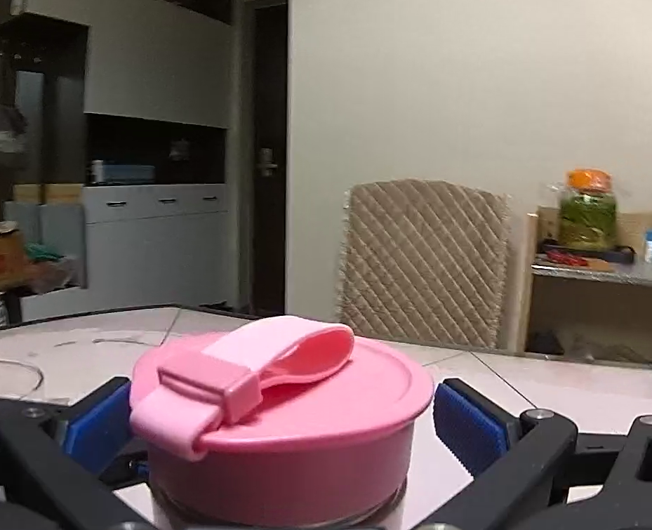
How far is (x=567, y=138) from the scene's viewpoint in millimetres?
1169

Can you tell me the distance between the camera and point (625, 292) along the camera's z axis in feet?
3.563

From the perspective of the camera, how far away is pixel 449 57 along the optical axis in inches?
50.44

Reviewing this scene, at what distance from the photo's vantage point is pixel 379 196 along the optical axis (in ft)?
4.160

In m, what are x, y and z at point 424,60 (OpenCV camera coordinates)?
(0.270, -0.542, 1.312)

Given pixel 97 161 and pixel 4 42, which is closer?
pixel 4 42

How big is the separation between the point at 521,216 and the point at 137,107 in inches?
78.37

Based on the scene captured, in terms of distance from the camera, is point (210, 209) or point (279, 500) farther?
point (210, 209)

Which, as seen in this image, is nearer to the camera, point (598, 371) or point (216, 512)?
point (216, 512)

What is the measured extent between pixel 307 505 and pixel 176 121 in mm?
2854

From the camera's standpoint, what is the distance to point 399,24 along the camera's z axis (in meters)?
1.327

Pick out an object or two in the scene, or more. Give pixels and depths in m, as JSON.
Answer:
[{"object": "pink cap", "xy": [284, 442], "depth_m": 0.107}]

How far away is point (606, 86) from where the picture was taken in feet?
3.634

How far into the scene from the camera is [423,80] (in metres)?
1.319

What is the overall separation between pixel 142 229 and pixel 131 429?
2584 millimetres

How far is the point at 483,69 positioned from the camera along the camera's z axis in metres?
1.247

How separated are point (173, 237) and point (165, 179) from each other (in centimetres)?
41.3

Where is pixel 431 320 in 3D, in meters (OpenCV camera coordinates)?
(0.250, 0.130, 1.219)
